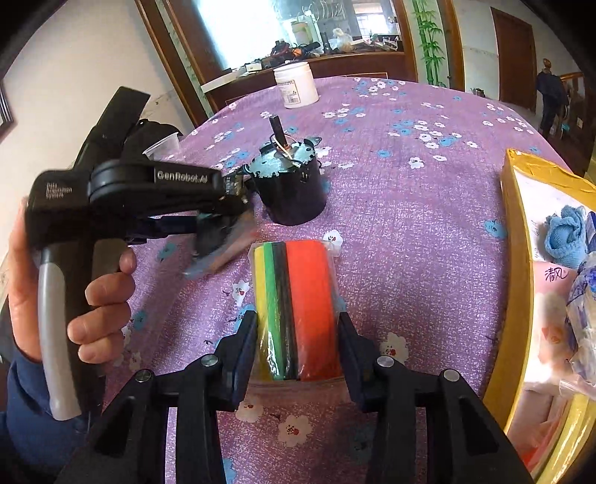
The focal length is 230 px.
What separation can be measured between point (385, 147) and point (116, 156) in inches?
10.80

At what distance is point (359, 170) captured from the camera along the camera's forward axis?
22.4cm

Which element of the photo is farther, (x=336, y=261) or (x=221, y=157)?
(x=221, y=157)

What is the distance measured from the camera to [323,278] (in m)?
0.13

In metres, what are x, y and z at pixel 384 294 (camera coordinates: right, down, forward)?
(0.057, 0.024, 0.136)

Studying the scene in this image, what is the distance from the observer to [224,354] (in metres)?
0.08

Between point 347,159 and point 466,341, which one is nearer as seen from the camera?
point 466,341

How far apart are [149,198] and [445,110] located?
0.49 meters

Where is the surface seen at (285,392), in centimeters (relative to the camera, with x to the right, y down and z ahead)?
(-0.5, 7.8, 11.5)

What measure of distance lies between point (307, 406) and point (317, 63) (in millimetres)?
1257

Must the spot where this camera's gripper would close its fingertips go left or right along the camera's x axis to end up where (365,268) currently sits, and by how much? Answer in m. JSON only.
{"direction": "right", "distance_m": 0.048}

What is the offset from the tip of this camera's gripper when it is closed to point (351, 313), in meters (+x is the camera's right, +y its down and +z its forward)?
(0.034, -0.002, 0.006)

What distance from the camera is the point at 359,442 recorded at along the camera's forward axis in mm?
87

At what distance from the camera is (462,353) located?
0.10 m

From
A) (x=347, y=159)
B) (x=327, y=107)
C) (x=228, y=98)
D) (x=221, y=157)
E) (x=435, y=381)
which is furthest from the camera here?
(x=228, y=98)

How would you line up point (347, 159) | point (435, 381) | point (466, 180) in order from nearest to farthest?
point (435, 381), point (466, 180), point (347, 159)

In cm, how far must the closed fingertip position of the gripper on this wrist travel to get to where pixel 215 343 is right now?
6.2

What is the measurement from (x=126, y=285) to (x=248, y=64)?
4.586ft

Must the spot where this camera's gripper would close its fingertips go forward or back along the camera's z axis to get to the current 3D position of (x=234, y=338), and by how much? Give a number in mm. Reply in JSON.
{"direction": "back", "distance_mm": 34}

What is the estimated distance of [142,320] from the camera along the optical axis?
0.585 ft

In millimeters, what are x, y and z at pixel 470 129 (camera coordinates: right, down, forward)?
(283, -204, 242)

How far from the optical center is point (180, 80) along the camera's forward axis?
1.12m

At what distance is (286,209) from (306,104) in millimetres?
403

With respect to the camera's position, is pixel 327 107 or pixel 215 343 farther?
pixel 327 107

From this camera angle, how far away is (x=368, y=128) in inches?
11.50

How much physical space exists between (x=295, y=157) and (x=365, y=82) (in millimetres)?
506

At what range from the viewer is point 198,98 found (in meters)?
1.31
